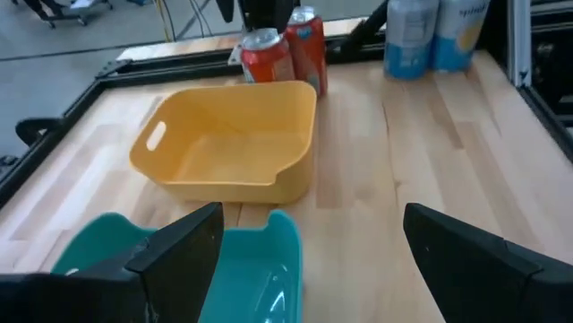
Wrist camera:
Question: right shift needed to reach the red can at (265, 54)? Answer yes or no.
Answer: no

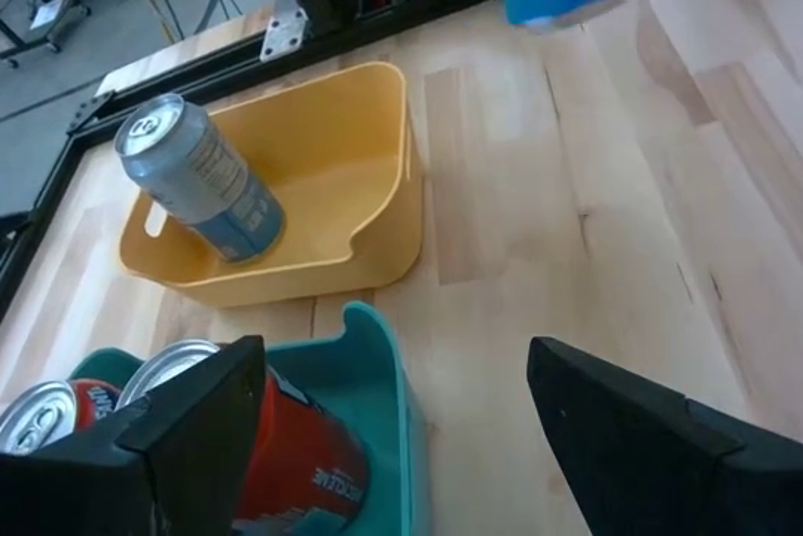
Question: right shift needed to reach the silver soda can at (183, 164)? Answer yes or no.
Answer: no

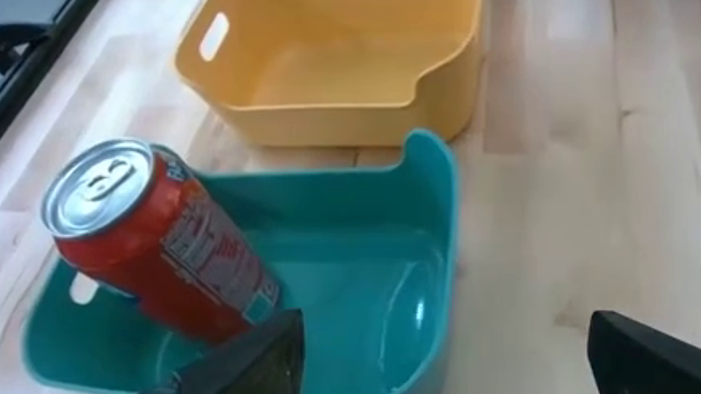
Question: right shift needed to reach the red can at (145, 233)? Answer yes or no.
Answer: no

